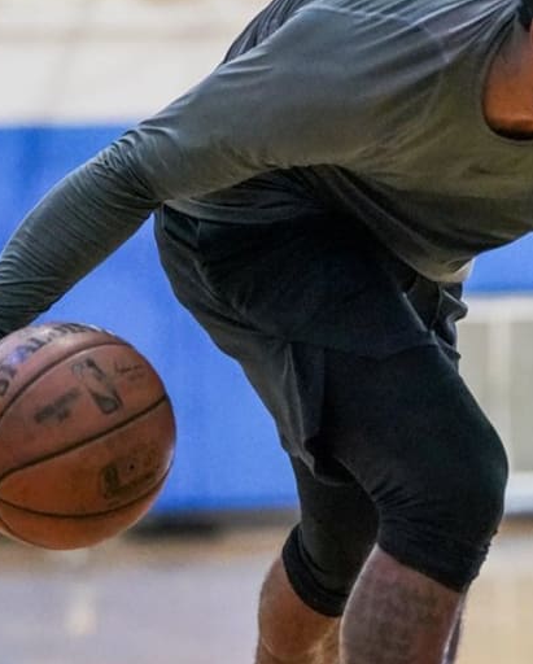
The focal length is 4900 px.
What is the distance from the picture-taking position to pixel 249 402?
1932cm

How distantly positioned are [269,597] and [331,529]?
21 centimetres

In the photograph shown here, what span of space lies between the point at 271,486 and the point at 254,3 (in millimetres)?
2002

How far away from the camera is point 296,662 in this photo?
6.36m

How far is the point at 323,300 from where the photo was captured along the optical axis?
5747mm

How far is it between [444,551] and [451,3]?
0.62 meters

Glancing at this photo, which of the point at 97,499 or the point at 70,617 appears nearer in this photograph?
the point at 97,499

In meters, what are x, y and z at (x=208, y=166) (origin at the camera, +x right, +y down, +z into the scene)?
(-0.06, -0.18, 5.35)

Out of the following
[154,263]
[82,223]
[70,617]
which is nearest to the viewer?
[82,223]

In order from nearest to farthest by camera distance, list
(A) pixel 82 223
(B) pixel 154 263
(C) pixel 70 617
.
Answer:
(A) pixel 82 223
(C) pixel 70 617
(B) pixel 154 263

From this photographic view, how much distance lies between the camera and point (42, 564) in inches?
709

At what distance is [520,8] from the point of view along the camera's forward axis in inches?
207

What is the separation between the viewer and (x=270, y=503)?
19498 millimetres

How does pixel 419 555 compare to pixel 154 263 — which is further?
pixel 154 263

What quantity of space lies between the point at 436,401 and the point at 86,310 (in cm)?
1338

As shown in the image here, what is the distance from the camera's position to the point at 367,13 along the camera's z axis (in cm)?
537

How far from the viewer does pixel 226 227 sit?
19.7ft

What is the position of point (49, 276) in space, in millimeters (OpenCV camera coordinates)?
(-240, -61, 5434)

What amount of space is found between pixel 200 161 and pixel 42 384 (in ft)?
1.29

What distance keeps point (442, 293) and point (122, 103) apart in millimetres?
13481

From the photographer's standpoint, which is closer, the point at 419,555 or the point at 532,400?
the point at 419,555

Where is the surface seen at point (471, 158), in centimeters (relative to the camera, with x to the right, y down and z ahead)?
(23, -19, 540)

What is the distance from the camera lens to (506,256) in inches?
786
